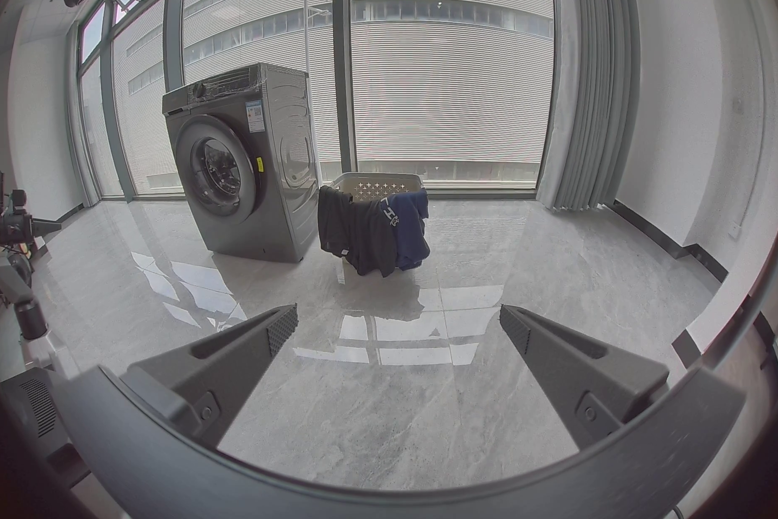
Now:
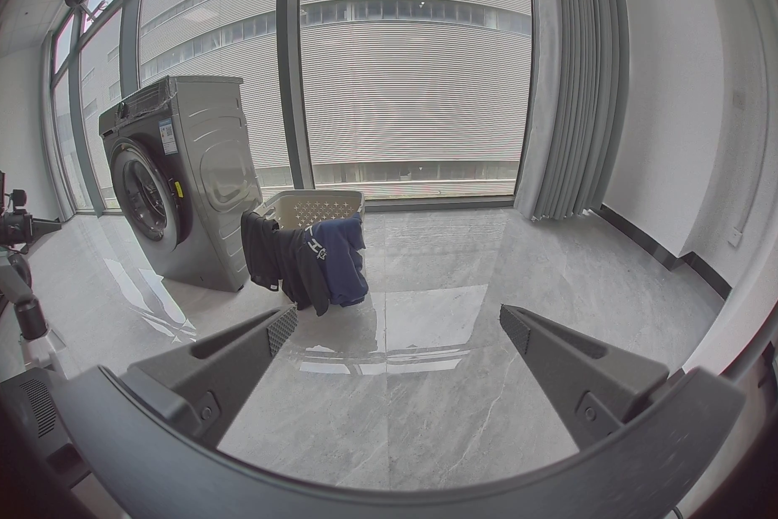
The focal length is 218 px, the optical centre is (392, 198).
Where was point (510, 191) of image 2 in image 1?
[531, 185]
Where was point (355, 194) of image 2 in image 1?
[412, 176]
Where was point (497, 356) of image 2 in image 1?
[532, 310]
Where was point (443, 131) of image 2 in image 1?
[475, 129]
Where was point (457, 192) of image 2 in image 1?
[485, 184]
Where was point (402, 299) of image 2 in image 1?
[449, 267]
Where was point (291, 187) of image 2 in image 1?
[336, 175]
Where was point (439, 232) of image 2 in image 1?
[472, 217]
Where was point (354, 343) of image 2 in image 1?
[414, 300]
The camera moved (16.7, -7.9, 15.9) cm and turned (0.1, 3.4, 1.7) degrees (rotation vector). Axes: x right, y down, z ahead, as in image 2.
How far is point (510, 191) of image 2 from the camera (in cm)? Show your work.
Same point in image 1: (531, 185)
Lens distortion: too large to triangulate
Depth by eye ≈ 149.7 cm
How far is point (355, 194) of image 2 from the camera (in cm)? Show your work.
Same point in image 1: (412, 176)
Lens distortion: small
Corrected for the turn = (412, 176) rotated by (-0.1, -3.4, -1.7) degrees = (398, 176)
Disparity in x = 398 − 355 = 43 px
Pixels from centre = 398 − 392 = 6 px
Depth = (focal length × move right − pixels from centre × move ahead) ÷ disparity = (218 × 16.7 − 6 × 15.9) ÷ 43 = (3640.6 − 95.4) ÷ 43 = 3545.2 ÷ 43 = 82.4 cm
